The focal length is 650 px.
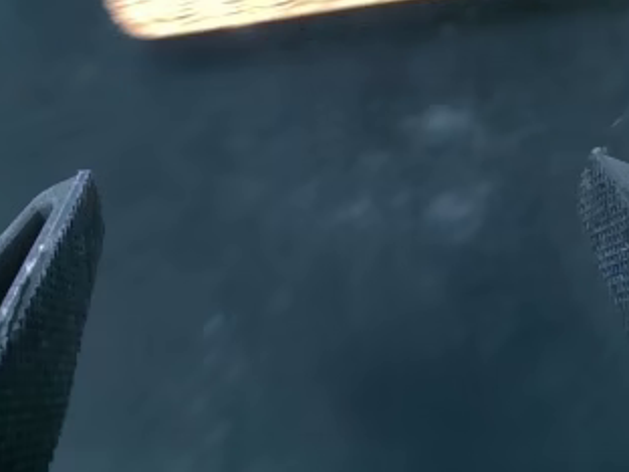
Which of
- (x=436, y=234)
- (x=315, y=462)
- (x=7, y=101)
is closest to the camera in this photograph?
(x=315, y=462)

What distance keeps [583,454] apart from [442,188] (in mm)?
156

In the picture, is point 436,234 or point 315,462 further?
point 436,234

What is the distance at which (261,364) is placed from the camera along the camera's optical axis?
35.8 cm

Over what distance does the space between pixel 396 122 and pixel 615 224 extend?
28.4cm

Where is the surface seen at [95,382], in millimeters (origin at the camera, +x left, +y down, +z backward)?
(121, 81, -359)

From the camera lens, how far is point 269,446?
34.8 cm

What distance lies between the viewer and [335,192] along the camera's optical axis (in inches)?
14.86

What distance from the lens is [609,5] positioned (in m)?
0.39

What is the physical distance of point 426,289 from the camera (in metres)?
0.36

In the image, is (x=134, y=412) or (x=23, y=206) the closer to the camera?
(x=134, y=412)

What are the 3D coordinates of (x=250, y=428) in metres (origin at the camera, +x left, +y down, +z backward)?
(0.034, 0.102, -0.351)

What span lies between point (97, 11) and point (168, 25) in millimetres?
55

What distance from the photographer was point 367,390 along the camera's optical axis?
0.35 metres

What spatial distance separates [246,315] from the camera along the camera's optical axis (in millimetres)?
364

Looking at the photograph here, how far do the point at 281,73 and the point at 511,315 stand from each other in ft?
0.64

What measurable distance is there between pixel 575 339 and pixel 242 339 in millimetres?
178

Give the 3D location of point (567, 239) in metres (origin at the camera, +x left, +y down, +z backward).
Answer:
(-0.139, 0.001, -0.366)

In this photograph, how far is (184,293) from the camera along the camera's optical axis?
368 millimetres

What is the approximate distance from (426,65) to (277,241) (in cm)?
13.9

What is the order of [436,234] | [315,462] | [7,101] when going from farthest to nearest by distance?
[7,101] → [436,234] → [315,462]

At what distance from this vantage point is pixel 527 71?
0.39m

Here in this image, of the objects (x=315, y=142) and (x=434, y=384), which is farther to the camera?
(x=315, y=142)
